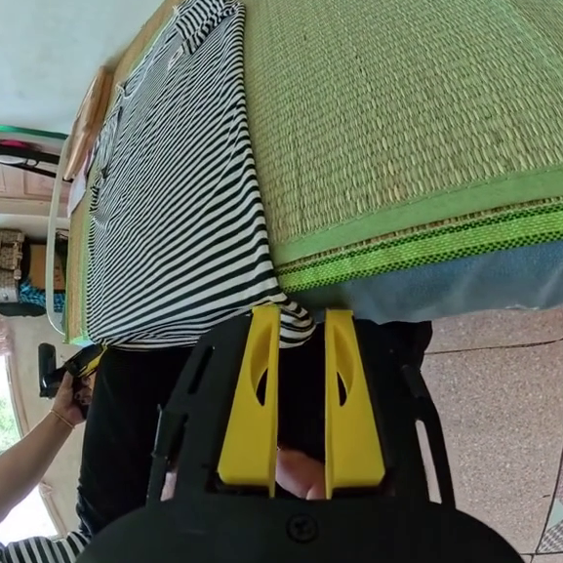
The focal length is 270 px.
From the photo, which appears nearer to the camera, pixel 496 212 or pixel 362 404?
pixel 362 404

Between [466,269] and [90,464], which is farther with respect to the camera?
[90,464]

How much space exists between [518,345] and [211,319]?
0.68 metres

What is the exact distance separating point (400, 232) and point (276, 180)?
0.10 m

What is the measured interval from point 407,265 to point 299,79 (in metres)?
0.18

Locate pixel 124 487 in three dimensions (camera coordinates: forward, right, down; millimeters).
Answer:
(342, -283, 341)

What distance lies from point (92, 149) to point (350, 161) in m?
1.11

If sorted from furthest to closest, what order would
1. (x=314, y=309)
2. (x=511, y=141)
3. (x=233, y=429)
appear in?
(x=314, y=309) → (x=511, y=141) → (x=233, y=429)

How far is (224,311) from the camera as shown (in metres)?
0.23

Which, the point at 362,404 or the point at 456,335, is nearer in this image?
the point at 362,404

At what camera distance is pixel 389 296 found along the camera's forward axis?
0.16 metres

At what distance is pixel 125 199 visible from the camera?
0.48 meters

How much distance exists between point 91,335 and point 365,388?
758mm

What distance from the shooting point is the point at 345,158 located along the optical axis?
15.9 cm

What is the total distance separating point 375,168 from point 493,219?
0.231 feet

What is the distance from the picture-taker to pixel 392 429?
0.06m

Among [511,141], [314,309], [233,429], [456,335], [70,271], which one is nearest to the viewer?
[233,429]

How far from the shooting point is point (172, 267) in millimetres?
294

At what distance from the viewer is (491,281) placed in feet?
0.40

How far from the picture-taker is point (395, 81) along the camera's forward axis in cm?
14.0

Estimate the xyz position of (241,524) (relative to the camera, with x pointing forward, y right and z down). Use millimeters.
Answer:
(40, -9, 47)

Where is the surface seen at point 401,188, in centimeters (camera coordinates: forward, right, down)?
(13.4, 6.3, -5.1)

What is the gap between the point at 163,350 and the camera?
0.44 meters
